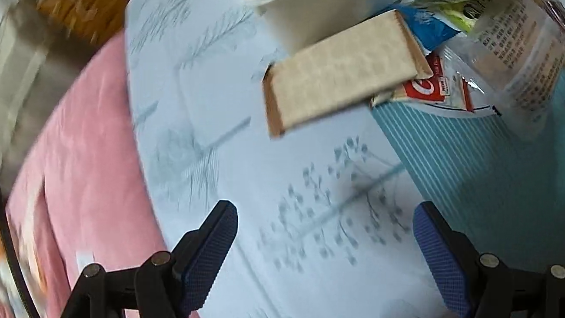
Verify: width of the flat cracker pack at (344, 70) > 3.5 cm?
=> Yes.
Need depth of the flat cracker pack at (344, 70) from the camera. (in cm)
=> 19
